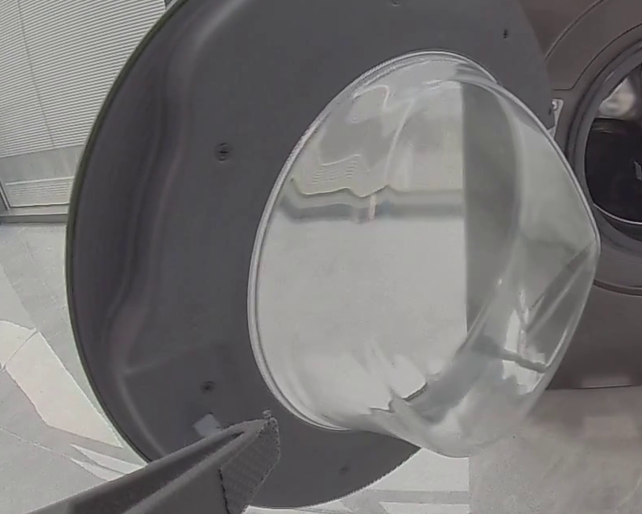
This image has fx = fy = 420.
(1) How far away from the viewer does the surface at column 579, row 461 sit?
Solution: approximately 548 millimetres
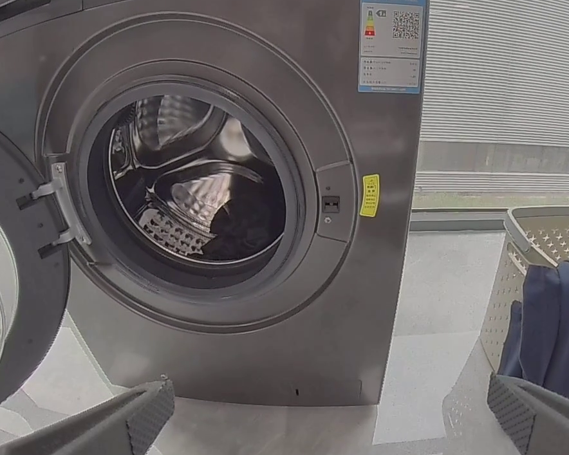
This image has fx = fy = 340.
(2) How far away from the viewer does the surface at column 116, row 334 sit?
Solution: approximately 581 millimetres
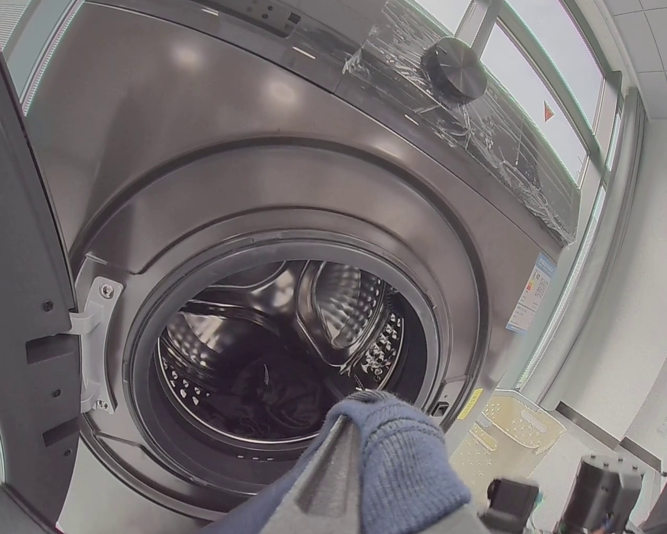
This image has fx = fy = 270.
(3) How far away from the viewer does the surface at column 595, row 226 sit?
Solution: approximately 1473 millimetres
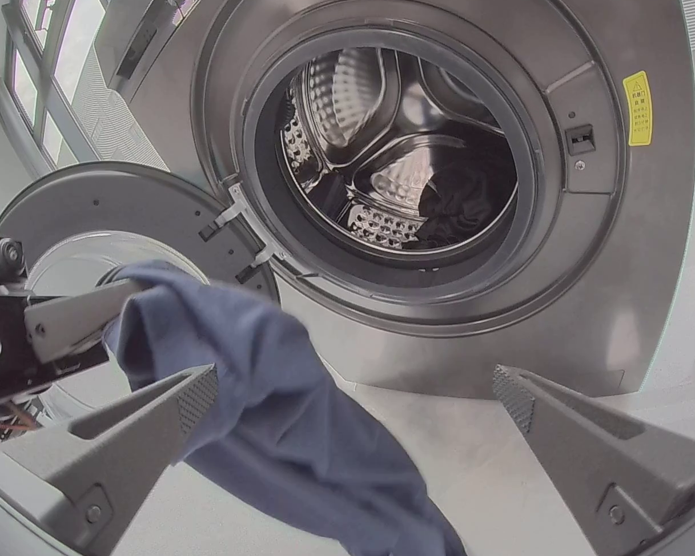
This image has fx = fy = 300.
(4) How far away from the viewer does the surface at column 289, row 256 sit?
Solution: approximately 424 millimetres
